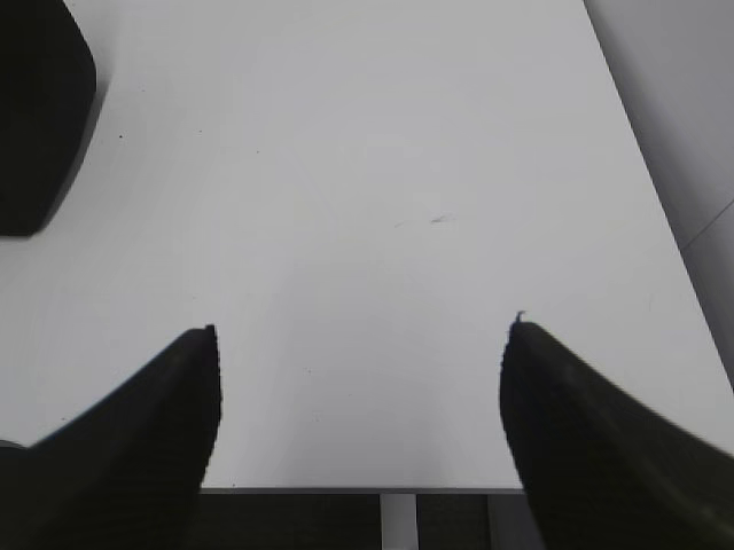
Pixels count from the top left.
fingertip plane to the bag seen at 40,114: 11 in.
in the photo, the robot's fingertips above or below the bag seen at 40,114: Below.
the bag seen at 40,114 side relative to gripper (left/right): Left.
